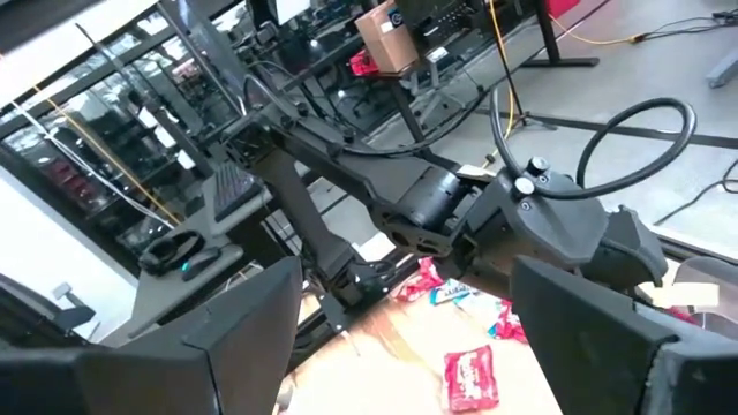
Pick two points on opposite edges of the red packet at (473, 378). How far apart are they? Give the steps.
Physical size ≈ 6.3 cm
Endpoints: (445, 383), (492, 376)
Apparent size = √((492 - 445)² + (383 - 376)²) = 48 px
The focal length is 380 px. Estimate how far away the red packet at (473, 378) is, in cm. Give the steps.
Distance = focal length × physical size / apparent size = 380 × 6.3 / 48 = 49.9 cm
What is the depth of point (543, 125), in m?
2.46
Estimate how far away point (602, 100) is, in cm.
235.5
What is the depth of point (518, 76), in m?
3.23
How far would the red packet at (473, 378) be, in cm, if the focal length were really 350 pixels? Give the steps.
Distance = focal length × physical size / apparent size = 350 × 6.3 / 48 = 45.9 cm
